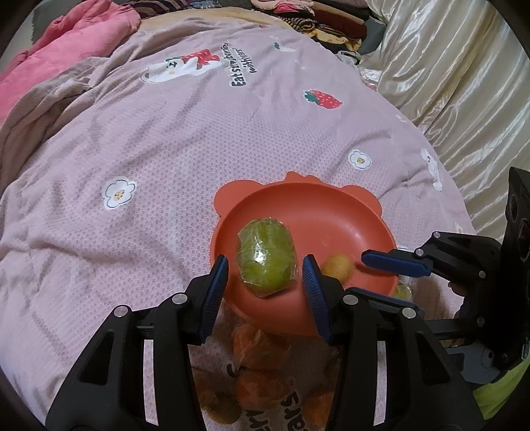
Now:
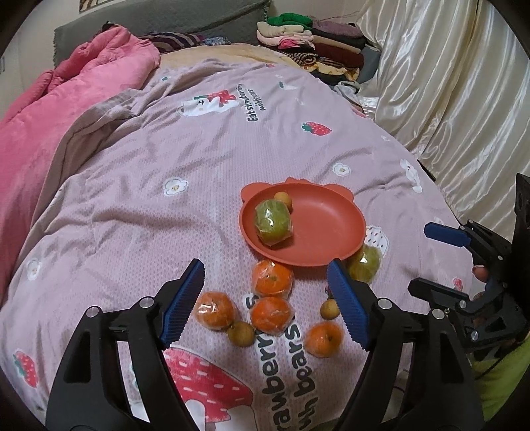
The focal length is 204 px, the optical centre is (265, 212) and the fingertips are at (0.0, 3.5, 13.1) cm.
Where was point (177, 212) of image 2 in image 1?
[115, 242]
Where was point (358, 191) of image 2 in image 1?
[383, 193]
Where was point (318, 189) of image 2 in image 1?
[332, 193]
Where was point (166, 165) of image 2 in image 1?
[108, 158]
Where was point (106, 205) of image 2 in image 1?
[36, 228]
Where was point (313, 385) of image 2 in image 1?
out of view
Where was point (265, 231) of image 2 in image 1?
[253, 283]
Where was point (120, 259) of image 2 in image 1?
[61, 308]
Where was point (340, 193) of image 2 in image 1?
[364, 203]
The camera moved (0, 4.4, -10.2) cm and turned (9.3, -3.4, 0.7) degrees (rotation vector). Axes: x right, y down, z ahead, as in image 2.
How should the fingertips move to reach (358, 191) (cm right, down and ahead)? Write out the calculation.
In image 1: (383, 193)
Lens distortion: too large to triangulate
Estimated depth ~ 30.9 cm
Right of the camera ~ 15.4 cm
Down from the camera ~ -3.4 cm
Offset = (right, down, depth) - fingertips = (15.4, -3.4, 30.9) - (0.0, 3.5, 13.1) = (15.4, -6.9, 17.8) cm
If I closed now, would that point be between the fingertips? no
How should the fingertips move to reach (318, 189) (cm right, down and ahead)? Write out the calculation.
In image 1: (332, 193)
Lens distortion: small
Without the rotation = (332, 193) rotated by (-9.3, 3.4, -0.7) degrees = (346, 225)
Parallax in y = 225 - 189 = 36 px
Pixels from centre = 225 - 212 = 13 px
Depth = (focal length * move down - pixels from centre * move ahead) / parallax = (204 * 4.4 - 13 * (-10.2)) / 36 = (897.6 - (-132.6)) / 36 = 1030.2 / 36 = 28.6 cm
Right of the camera ~ 7.7 cm
Down from the camera ~ -3.3 cm
Offset = (right, down, depth) - fingertips = (7.7, -3.3, 28.6) - (0.0, 3.5, 13.1) = (7.7, -6.8, 15.5) cm
If I closed now, would that point be between the fingertips? no
